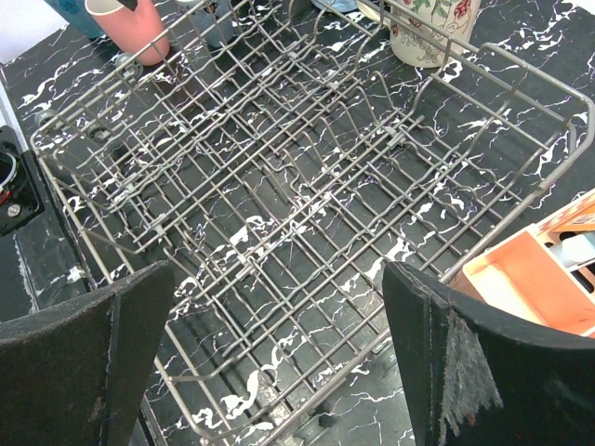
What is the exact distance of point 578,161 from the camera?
38.9cm

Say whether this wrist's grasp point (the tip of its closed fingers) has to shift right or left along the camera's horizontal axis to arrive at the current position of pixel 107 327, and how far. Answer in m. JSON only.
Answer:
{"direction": "left", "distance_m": 0.042}

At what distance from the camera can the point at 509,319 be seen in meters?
0.09

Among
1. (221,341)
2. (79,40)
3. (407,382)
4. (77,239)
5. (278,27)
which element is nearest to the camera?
(407,382)

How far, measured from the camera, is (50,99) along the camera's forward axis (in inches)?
23.51

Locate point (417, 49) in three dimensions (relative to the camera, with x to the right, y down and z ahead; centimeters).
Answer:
(14.9, -22.0, 45.1)

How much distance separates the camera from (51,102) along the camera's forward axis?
1.948 feet

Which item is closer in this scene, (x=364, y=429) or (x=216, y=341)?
(x=364, y=429)

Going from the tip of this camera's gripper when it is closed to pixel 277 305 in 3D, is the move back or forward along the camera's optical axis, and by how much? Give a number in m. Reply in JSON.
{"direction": "forward", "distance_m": 0.235}

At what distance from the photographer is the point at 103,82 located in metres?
0.44

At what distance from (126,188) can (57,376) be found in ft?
1.52

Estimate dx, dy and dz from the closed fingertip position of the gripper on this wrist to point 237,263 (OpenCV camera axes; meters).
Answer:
(-0.060, 0.025, 0.263)

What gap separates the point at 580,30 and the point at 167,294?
57.1cm

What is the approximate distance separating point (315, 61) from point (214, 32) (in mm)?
163

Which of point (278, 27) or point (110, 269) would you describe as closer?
point (110, 269)

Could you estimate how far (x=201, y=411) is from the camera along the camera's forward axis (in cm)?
37.1

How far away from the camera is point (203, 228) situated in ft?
1.47

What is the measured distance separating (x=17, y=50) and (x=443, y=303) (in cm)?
90.3

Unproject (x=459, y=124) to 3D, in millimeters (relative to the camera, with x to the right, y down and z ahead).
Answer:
(192, -122, 432)

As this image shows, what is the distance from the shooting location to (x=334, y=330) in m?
0.38

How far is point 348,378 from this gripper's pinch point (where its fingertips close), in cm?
25.1

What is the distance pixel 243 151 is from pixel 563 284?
363 millimetres

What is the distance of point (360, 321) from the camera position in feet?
1.23

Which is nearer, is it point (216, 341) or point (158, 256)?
point (216, 341)

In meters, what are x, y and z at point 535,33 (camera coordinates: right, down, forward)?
(0.301, -0.245, 0.459)

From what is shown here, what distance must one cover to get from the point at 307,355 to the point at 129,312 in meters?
0.29

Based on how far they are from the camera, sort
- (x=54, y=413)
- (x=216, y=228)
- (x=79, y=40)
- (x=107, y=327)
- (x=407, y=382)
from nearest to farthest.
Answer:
(x=54, y=413), (x=107, y=327), (x=407, y=382), (x=216, y=228), (x=79, y=40)
